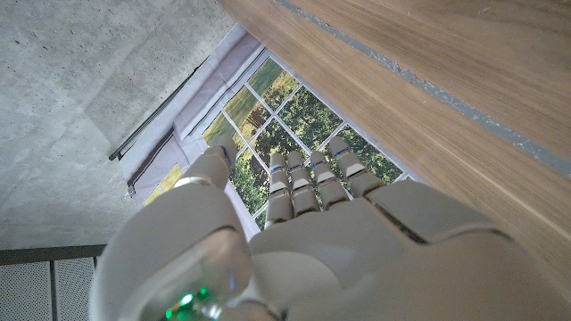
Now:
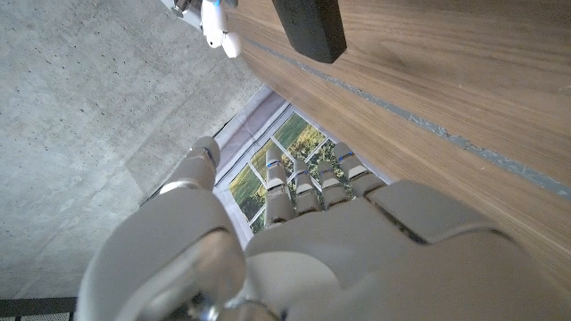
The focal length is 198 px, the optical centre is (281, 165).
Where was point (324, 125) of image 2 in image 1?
[298, 70]
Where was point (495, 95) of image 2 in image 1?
[434, 23]
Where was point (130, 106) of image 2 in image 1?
[79, 41]
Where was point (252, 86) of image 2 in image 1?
[223, 25]
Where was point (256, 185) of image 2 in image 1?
[231, 133]
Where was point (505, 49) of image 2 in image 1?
out of view
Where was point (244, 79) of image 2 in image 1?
[214, 16]
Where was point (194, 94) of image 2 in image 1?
[157, 30]
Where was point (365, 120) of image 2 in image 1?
[333, 61]
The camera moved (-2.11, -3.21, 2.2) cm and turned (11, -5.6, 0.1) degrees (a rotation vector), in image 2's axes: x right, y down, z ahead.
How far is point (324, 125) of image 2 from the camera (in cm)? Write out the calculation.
Match in image 1: (298, 70)
Lens distortion: small, but non-square pixels can throw off triangulation
Depth by eye ≈ 63.4 cm
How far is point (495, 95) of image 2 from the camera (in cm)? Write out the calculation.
Match in image 1: (434, 23)
Lens distortion: small, but non-square pixels can throw off triangulation
Depth by eye ≈ 17.3 cm
